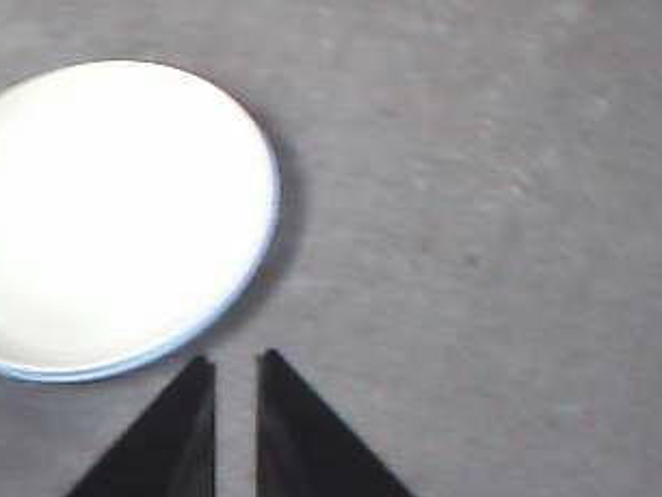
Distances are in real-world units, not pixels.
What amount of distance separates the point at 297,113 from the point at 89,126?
4.97 inches

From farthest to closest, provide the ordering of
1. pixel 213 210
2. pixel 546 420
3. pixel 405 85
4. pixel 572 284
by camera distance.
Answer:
pixel 405 85, pixel 213 210, pixel 572 284, pixel 546 420

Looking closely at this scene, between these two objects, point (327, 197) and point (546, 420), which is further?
point (327, 197)

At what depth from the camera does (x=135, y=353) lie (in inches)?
18.98

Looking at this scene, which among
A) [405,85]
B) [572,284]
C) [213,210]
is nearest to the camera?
[572,284]

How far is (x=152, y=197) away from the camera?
54.0 cm

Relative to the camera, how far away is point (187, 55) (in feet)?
2.010

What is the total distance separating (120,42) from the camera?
0.629 metres

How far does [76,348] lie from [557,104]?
0.290 metres

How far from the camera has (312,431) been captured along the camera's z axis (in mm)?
101

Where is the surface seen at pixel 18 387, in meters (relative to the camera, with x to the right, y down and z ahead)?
(-0.162, 0.073, 0.503)

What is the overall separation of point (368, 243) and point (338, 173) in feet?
0.162

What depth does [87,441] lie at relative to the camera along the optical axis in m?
0.481

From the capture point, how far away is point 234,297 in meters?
0.506

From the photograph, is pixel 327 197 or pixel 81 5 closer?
pixel 327 197

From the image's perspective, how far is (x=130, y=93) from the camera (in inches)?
22.68

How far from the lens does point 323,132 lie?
22.10 inches

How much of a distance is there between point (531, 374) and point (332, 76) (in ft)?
0.716

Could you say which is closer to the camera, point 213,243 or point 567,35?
point 213,243

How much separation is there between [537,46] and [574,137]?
6.9 centimetres

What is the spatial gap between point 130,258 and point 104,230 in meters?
0.026

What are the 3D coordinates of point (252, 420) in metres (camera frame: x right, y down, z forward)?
(-0.038, 0.081, 0.473)

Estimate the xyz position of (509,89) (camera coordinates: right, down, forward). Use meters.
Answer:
(0.100, -0.090, 0.558)
